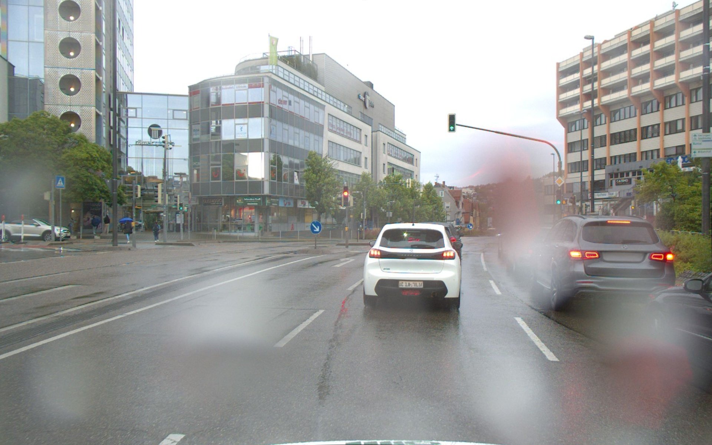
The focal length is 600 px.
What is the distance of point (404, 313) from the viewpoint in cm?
984

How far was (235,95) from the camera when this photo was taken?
6452 cm

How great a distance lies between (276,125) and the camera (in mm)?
65416

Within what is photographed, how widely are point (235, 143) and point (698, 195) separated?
47425 millimetres

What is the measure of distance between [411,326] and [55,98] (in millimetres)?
60034

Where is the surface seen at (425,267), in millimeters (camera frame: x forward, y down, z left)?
(9894, 769, -1047)

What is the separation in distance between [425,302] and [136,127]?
229 feet

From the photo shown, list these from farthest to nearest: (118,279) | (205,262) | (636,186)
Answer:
(636,186) → (205,262) → (118,279)

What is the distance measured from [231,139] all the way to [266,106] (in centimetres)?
546

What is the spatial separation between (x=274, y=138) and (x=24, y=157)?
2399 centimetres

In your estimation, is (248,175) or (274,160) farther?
(274,160)

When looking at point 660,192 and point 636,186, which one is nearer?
point 660,192

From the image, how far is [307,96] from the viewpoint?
74866mm

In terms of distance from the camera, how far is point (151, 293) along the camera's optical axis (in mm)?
11743

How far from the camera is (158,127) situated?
7299cm

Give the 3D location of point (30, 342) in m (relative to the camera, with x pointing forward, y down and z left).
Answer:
(7.01, 1.38, 3.88)

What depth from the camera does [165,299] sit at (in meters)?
10.8

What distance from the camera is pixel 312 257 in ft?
76.6

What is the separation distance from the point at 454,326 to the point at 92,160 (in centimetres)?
5127

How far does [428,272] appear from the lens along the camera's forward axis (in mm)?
9873

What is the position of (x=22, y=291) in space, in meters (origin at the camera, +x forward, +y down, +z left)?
(11.67, 1.35, 6.61)

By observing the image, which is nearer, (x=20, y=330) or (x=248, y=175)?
(x=20, y=330)

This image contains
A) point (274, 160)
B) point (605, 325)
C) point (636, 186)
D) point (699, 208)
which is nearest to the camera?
point (605, 325)
